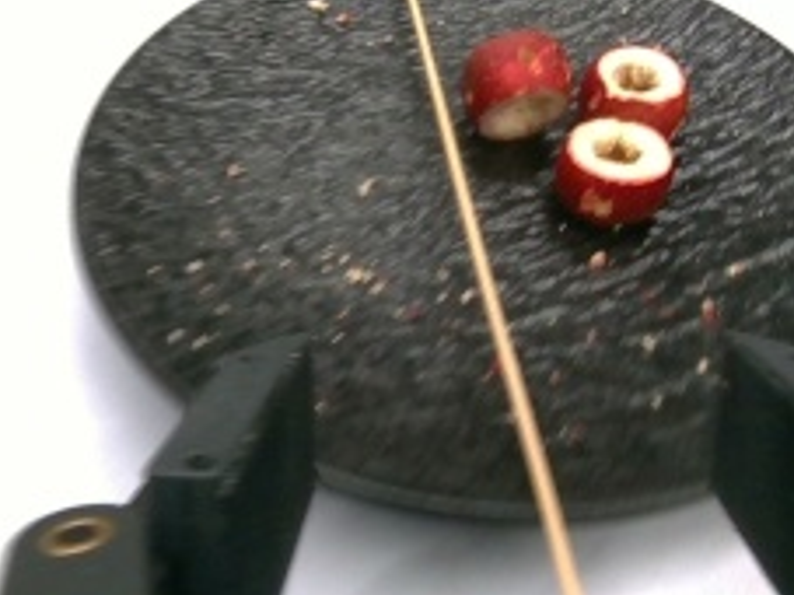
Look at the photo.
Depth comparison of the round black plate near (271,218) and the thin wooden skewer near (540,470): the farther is the round black plate.
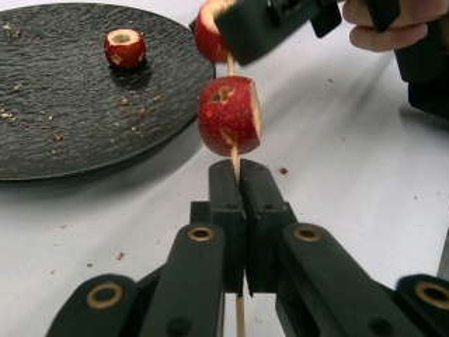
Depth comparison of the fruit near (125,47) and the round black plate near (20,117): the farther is the fruit.
